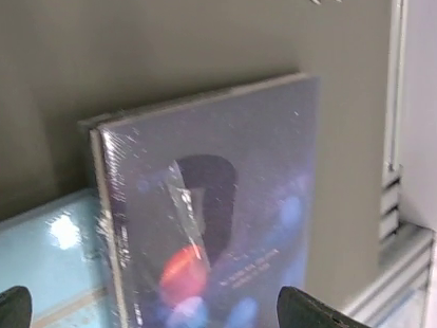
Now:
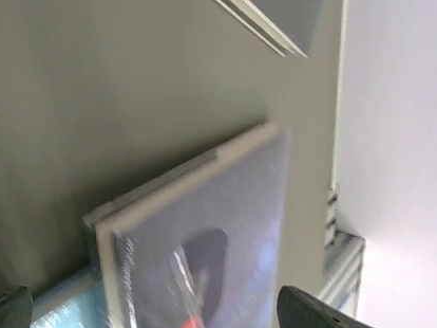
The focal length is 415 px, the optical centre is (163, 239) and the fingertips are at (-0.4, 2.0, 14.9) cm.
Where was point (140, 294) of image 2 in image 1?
[130, 200]
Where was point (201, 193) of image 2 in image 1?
[202, 114]
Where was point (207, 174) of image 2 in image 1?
[212, 100]
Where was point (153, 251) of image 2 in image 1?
[142, 157]
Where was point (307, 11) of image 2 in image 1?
out of view
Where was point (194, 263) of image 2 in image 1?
[193, 185]
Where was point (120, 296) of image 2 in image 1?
[109, 197]
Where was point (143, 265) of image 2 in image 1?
[131, 168]
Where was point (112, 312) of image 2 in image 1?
[104, 217]
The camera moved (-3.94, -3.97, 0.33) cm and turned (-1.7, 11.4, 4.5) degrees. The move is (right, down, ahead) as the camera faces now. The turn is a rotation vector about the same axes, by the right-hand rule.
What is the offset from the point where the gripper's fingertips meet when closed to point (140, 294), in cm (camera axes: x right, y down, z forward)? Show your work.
Match in image 1: (130, 200)
Lens distortion: small
With the camera's turn undone = (130, 200) rotated by (1.7, -11.4, -4.5) degrees = (41, 192)
Disparity in y = 192 − 294 = -102 px
Pixels from centre = 192 − 239 = -47 px
Depth = (focal length × move down − pixels from centre × move ahead) ÷ disparity = (415 × (-3.97) − (-47) × 0.33) ÷ (-102) = (-1647.55 − (-15.51)) ÷ (-102) = -1632.04 ÷ (-102) = 16.0 cm
Right of the camera = (x − centre x) × depth ÷ focal length = (140 − 163) × 16.0 ÷ 415 = -0.9 cm
Down from the camera = (y − centre y) × depth ÷ focal length = (294 − 239) × 16.0 ÷ 415 = 2.1 cm
Offset = (right, down, depth) − fingertips = (-0.9, 2.1, 16.0) − (-0.4, 2.0, 14.9) = (-0.5, 0.1, 1.1) cm
Would closing now pinch that exact spot? maybe
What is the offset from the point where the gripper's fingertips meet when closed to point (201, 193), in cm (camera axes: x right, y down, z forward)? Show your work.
Match in image 1: (202, 114)
Lens distortion: small
With the camera's turn undone = (202, 114) rotated by (1.7, -11.4, -4.5) degrees = (109, 101)
Disparity in x = 109 − 201 = -92 px
Pixels from centre = 109 − 163 = -54 px
Depth = (focal length × move right − pixels from centre × move ahead) ÷ disparity = (415 × (-3.94) − (-54) × 0.33) ÷ (-92) = (-1635.1 − (-17.82)) ÷ (-92) = -1617.28 ÷ (-92) = 17.6 cm
Right of the camera = (x − centre x) × depth ÷ focal length = (201 − 163) × 17.6 ÷ 415 = 1.6 cm
Down from the camera = (y − centre y) × depth ÷ focal length = (193 − 239) × 17.6 ÷ 415 = -2.0 cm
Offset = (right, down, depth) − fingertips = (1.6, -2.0, 17.6) − (-0.4, 2.0, 14.9) = (2.0, -4.0, 2.7) cm
Would closing now pinch that exact spot? no
